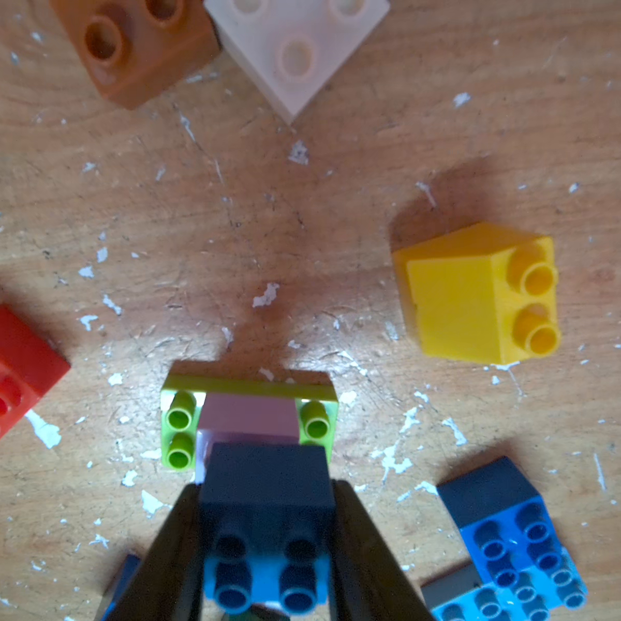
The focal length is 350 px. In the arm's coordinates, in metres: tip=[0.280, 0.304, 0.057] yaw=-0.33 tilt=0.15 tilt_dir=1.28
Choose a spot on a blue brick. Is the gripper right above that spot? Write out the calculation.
Blue brick: pixel (267, 569)
Going straight down, the gripper lands at: (269, 501)
Gap right in the image ≈ 0.000 m
Gap up in the image ≈ 0.002 m
Image right, in the arm's axes = (cos(yaw), sin(yaw)) = (cos(-0.33), sin(-0.33)) = (0.946, -0.324)
Image up, in the arm's axes = (-sin(yaw), cos(yaw)) = (0.324, 0.946)
Move = gap right × image right + gap up × image up = 0.000 × (0.946, -0.324) + 0.002 × (0.324, 0.946) = (0.001, 0.002) m
Goal = tip + move = (0.280, 0.304) + (0.001, 0.002) = (0.281, 0.306) m
Length of the move = √(0.001² + 0.002²) = 0.002 m
Lined up (within 0.02 m)? 0.002 < 0.02, so yes
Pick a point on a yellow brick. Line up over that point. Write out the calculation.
Yellow brick: pixel (480, 295)
Going straight down, the gripper lands at: (269, 501)
Gap right in the image ≈ 0.059 m
Gap up in the image ≈ 0.050 m
Image right, in the arm's axes = (cos(yaw), sin(yaw)) = (cos(-0.33), sin(-0.33)) = (0.946, -0.324)
Image up, in the arm's axes = (-sin(yaw), cos(yaw)) = (0.324, 0.946)
Move = gap right × image right + gap up × image up = 0.059 × (0.946, -0.324) + 0.050 × (0.324, 0.946) = (0.072, 0.028) m
Goal = tip + move = (0.280, 0.304) + (0.072, 0.028) = (0.352, 0.332) m
Length of the move = √(0.072² + 0.028²) = 0.077 m
Already lined up (within 0.02 m)? 0.077 ≥ 0.02, so no
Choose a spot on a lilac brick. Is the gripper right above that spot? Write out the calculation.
Lilac brick: pixel (246, 416)
Going straight down, the gripper lands at: (269, 501)
Gap right in the image ≈ -0.007 m
Gap up in the image ≈ 0.011 m
Image right, in the arm's axes = (cos(yaw), sin(yaw)) = (cos(-0.33), sin(-0.33)) = (0.946, -0.324)
Image up, in the arm's axes = (-sin(yaw), cos(yaw)) = (0.324, 0.946)
Move = gap right × image right + gap up × image up = -0.007 × (0.946, -0.324) + 0.011 × (0.324, 0.946) = (-0.003, 0.013) m
Goal = tip + move = (0.280, 0.304) + (-0.003, 0.013) = (0.277, 0.317) m
Length of the move = √((-0.003)² + 0.013²) = 0.013 m
Lined up (within 0.02 m)? 0.013 < 0.02, so yes
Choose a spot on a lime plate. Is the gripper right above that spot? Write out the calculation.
Lime plate: pixel (179, 431)
Going straight down, the gripper lands at: (269, 501)
Gap right in the image ≈ -0.032 m
Gap up in the image ≈ -0.002 m
Image right, in the arm's axes = (cos(yaw), sin(yaw)) = (cos(-0.33), sin(-0.33)) = (0.946, -0.324)
Image up, in the arm's axes = (-sin(yaw), cos(yaw)) = (0.324, 0.946)
Move = gap right × image right + gap up × image up = -0.032 × (0.946, -0.324) + (-0.002) × (0.324, 0.946) = (-0.031, 0.008) m
Goal = tip + move = (0.280, 0.304) + (-0.031, 0.008) = (0.249, 0.312) m
Length of the move = √((-0.031)² + 0.008²) = 0.032 m
Lined up (within 0.02 m)? 0.032 ≥ 0.02, so no
